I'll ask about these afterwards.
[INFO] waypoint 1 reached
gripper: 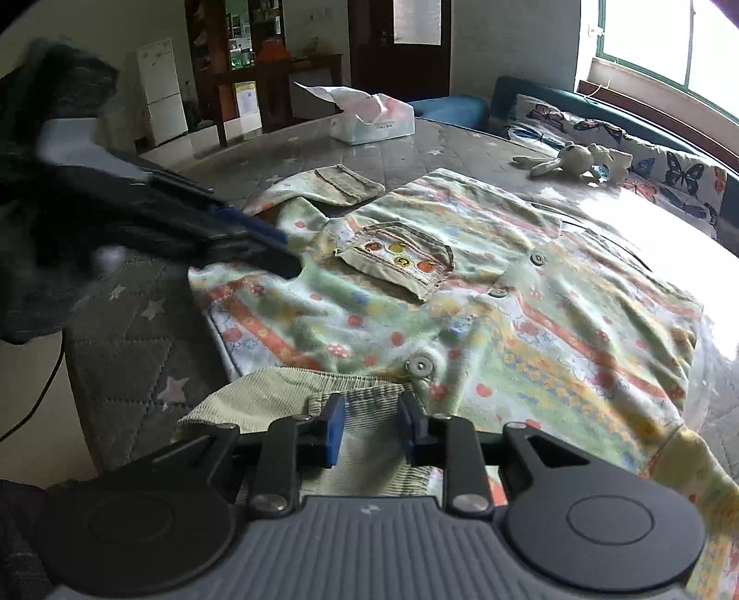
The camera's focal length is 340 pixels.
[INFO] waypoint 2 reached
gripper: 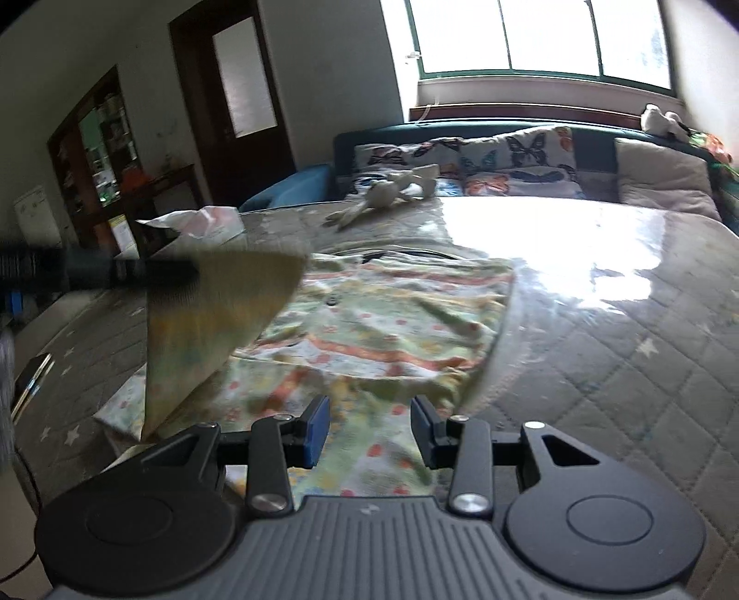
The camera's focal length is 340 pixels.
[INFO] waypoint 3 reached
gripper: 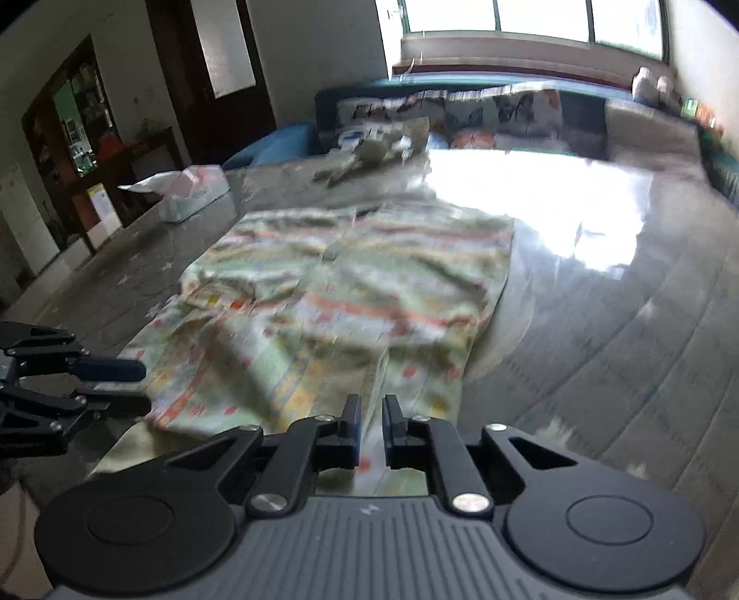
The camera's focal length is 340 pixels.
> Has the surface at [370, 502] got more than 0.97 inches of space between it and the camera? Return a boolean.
true
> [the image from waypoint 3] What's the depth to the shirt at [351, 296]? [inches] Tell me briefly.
I'd say 11.3 inches.
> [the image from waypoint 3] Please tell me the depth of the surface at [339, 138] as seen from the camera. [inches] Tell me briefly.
61.7 inches, roughly.
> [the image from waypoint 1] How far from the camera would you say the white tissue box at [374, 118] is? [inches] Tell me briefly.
Roughly 18.4 inches.
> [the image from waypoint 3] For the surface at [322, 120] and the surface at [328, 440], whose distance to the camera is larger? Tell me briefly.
The surface at [322, 120] is the farther one.
